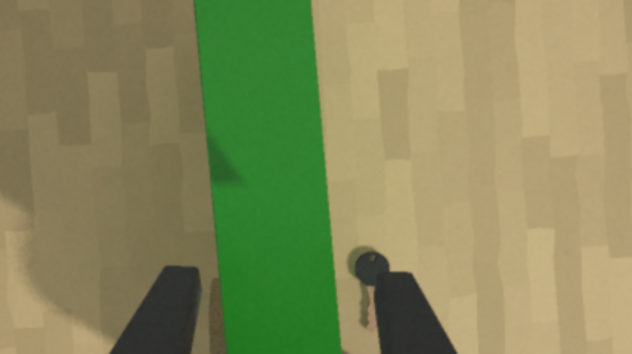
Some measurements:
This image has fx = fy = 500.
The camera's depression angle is 84°.
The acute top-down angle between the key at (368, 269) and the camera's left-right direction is 82°.
